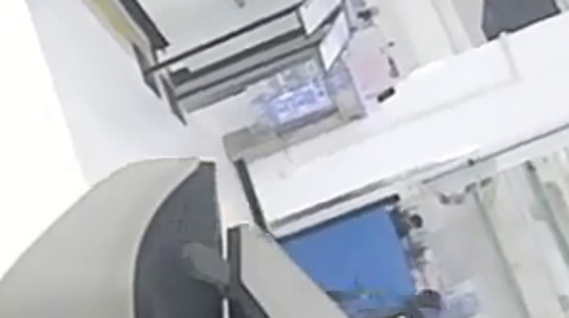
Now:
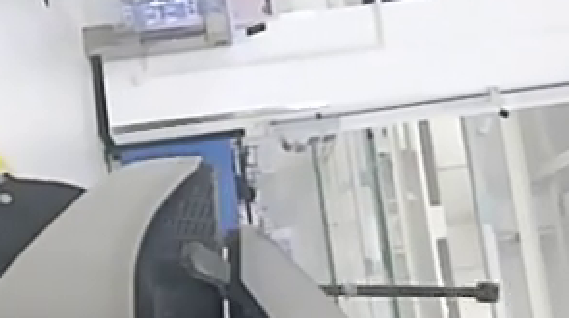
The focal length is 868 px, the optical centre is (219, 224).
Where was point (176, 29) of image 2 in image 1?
[309, 115]
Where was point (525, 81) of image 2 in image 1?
out of view
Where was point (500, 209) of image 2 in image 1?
out of view
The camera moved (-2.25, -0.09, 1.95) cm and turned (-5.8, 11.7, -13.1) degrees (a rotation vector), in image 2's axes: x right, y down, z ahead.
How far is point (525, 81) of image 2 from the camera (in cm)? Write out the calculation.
Match in image 1: out of view, so can't triangulate
Depth ~ 374.4 cm
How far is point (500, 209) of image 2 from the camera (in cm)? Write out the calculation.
Match in image 1: out of view, so can't triangulate
Depth ~ 542.4 cm
